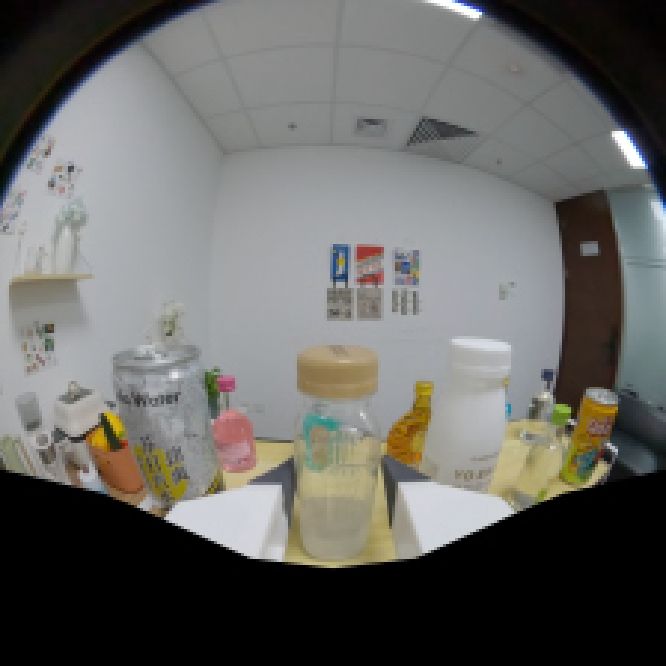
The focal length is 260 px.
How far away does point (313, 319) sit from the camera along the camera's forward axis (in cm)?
193.9

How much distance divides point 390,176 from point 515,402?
8.117 ft

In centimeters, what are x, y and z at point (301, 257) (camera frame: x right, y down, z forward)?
(-23.4, -58.1, 187.3)

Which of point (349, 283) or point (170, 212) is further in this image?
point (349, 283)

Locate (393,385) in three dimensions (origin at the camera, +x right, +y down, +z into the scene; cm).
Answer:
(49.1, 40.6, 203.6)

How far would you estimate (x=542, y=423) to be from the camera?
0.745 ft

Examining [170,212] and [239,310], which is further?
[239,310]

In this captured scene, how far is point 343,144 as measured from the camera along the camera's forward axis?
173.9cm

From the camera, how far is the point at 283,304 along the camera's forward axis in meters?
1.916

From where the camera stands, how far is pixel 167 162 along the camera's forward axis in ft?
3.220

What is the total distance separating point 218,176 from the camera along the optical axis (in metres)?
1.721

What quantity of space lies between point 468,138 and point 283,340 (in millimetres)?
2212

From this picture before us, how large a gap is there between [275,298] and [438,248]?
1.355 metres

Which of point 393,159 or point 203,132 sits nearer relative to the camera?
point 203,132

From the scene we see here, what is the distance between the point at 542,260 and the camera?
193.6 centimetres

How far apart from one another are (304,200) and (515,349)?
230.9 centimetres

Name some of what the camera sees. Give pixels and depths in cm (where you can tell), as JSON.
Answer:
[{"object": "white jar", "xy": [474, 411], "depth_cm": 11.9}, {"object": "yellow can", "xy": [590, 435]}, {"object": "silver can", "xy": [162, 423], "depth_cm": 9.6}, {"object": "tan lid", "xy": [337, 373], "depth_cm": 9.1}, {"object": "pink bottle", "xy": [233, 432], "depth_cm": 22.2}, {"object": "amber bottle", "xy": [411, 426], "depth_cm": 23.1}]

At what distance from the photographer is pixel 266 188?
5.854 feet
